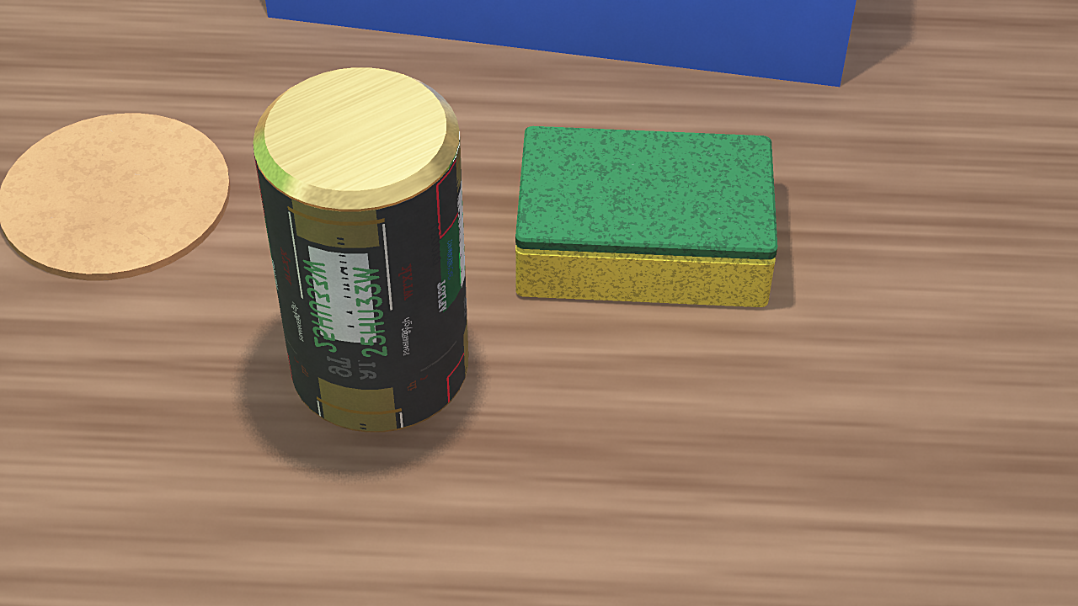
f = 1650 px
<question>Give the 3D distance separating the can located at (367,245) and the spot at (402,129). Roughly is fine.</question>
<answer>~4 cm</answer>
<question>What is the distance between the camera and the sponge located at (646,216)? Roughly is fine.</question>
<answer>~62 cm</answer>
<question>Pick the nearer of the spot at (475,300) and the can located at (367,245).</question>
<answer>the can located at (367,245)</answer>
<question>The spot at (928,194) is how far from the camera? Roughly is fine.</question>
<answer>~68 cm</answer>
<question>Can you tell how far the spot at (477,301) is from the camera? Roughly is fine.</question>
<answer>~64 cm</answer>
